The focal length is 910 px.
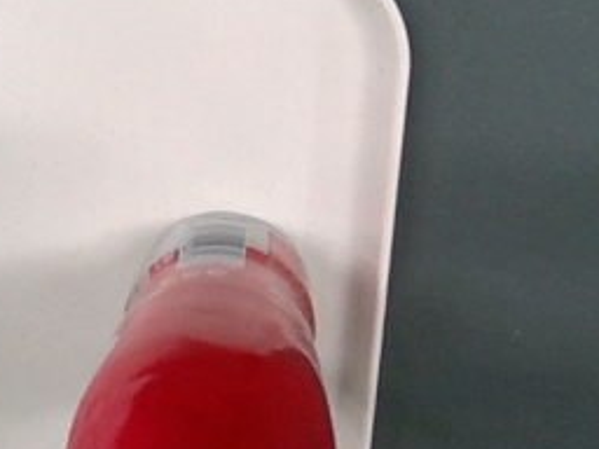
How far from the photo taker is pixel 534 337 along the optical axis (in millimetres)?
291

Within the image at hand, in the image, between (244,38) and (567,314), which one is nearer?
(244,38)

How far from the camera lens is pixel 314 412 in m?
0.171

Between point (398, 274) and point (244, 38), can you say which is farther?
point (398, 274)

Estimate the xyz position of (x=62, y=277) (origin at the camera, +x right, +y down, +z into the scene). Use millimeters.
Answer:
(-74, 16, 276)

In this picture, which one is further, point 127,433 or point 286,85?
point 286,85

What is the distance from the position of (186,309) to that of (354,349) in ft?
0.337

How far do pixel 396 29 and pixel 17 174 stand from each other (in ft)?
0.391

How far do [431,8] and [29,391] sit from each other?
0.172 metres

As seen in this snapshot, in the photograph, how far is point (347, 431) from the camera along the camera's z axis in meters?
0.292

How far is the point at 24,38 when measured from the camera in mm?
256

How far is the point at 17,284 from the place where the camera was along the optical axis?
276mm

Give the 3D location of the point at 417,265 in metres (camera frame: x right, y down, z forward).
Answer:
(0.036, 0.013, 0.282)

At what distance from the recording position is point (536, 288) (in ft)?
0.940

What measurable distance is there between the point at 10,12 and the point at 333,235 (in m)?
0.115

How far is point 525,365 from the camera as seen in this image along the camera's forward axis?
0.294m

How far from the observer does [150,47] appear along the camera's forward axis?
0.847ft

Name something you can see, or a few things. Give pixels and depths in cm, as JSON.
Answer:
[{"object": "small red-labelled coke bottle", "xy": [193, 426], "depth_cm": 15.2}]
